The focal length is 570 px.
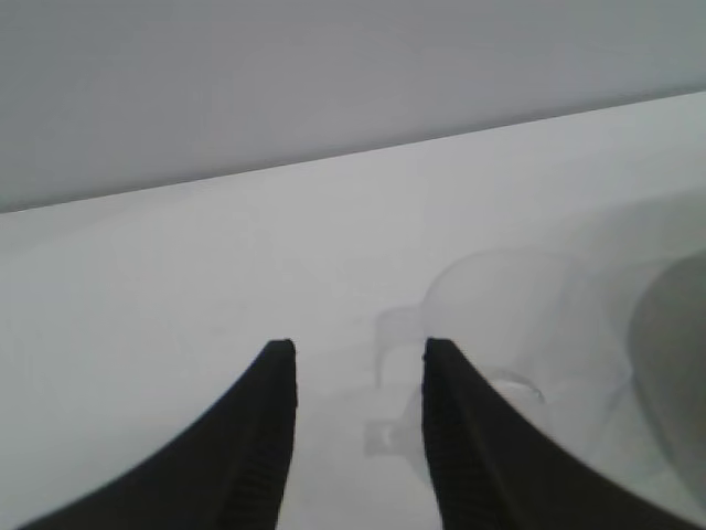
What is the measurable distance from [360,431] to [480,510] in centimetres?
17.6

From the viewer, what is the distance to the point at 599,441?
23.3 centimetres

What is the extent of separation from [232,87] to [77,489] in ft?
0.84

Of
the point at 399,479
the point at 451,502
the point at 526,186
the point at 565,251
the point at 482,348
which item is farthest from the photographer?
the point at 526,186

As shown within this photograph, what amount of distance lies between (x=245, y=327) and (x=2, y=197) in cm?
23.1

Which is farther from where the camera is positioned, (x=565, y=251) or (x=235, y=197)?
(x=235, y=197)

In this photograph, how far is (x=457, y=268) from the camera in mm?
320

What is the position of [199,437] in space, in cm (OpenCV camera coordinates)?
(-2.3, 2.7, 8.2)

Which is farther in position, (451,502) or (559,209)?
(559,209)

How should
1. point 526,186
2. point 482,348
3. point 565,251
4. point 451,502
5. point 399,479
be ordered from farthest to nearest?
1. point 526,186
2. point 565,251
3. point 482,348
4. point 399,479
5. point 451,502

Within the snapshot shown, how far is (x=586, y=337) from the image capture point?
27.6 cm

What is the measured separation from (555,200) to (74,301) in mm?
294

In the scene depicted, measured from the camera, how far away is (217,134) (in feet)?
1.33

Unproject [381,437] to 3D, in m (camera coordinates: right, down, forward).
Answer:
(0.009, 0.079, 0.242)

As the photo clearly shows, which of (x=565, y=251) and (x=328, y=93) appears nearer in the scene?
(x=565, y=251)

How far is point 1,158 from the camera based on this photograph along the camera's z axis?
0.38 metres

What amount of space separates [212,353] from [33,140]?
0.21 meters

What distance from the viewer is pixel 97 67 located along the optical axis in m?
0.35

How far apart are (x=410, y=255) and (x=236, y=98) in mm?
167

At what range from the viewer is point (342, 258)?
1.097 feet

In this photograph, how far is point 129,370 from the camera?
280 mm

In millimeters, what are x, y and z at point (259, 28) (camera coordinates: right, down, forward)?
(-64, -140, 361)

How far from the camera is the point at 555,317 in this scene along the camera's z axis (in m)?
0.29
